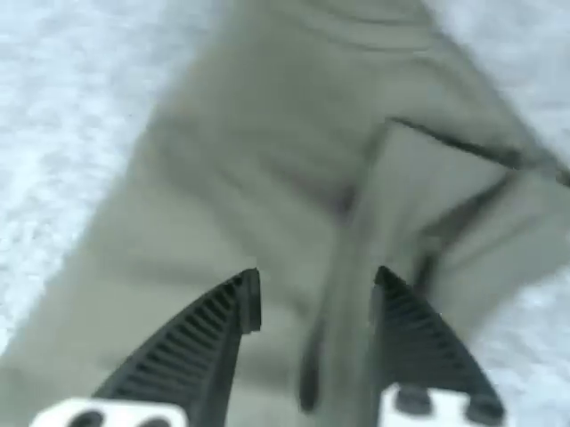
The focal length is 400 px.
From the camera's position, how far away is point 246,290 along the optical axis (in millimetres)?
120

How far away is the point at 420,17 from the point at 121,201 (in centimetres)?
14.0

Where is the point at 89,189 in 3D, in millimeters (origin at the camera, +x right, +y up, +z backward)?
(-83, 10, -173)

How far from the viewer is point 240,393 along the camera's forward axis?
179 mm

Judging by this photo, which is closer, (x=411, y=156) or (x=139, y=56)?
(x=411, y=156)

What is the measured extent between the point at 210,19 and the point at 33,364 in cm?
17.3

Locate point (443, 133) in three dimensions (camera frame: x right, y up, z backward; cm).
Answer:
(6.2, 3.1, -15.5)

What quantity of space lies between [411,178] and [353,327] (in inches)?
2.59

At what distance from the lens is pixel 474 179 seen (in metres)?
0.136

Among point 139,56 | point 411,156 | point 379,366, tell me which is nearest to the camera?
point 379,366

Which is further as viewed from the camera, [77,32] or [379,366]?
[77,32]

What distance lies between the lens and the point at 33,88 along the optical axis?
0.556 ft

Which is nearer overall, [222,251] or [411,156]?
[411,156]

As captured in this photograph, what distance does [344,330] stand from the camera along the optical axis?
0.166 metres

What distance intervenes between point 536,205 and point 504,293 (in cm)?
3.6

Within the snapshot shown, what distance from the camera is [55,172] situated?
6.83 inches

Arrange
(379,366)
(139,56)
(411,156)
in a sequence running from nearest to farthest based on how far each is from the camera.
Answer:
1. (379,366)
2. (411,156)
3. (139,56)

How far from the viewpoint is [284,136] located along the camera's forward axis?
6.35 inches

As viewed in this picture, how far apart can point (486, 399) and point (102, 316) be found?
159 mm

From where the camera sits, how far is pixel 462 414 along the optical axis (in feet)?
0.238

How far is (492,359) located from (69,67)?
0.697ft

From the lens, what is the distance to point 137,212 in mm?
172

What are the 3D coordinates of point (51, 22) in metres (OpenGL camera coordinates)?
(-0.095, 0.079, -0.165)
